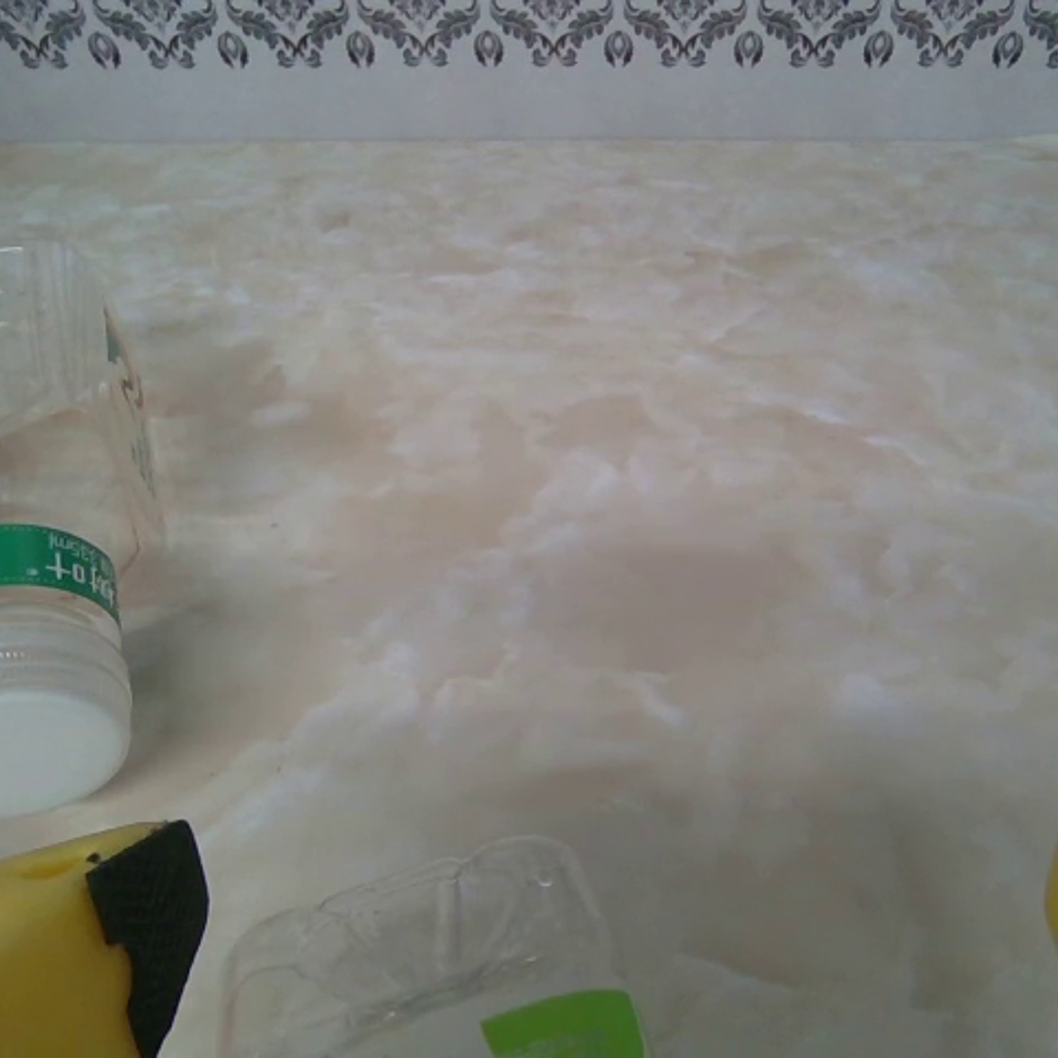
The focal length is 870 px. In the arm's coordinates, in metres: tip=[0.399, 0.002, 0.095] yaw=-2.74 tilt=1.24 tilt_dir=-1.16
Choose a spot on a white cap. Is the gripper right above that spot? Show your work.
White cap: at (16, 638)
Spot straight below the gripper: below the picture
Gap right in the picture ~ -0.115 m
Gap up in the picture ~ 0.061 m
Picture right, in the arm's axes = (cos(yaw), sin(yaw)) = (cos(-2.74), sin(-2.74)) = (-0.920, -0.391)
Picture up, in the arm's axes = (-sin(yaw), cos(yaw)) = (0.391, -0.920)
Move = gap right * picture right + gap up * picture up = -0.115 * (-0.920, -0.391) + 0.061 * (0.391, -0.920) = (0.130, -0.011) m
New position = tip + move = (0.399, 0.002) + (0.130, -0.011) = (0.529, -0.009) m
Length of the move = sqrt(0.130**2 + (-0.011)**2) = 0.130 m
Lined up (within 0.02 m)? 0.130 >= 0.02, so no
